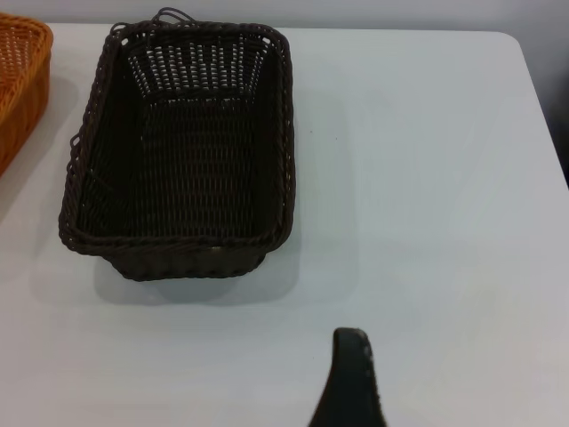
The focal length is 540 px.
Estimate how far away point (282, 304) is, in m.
0.54
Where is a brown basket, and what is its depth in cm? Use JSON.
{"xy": [18, 80], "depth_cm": 59.0}
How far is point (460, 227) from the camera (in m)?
0.59
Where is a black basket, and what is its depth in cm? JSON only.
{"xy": [178, 151], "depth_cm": 63.3}
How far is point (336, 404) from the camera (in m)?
0.09
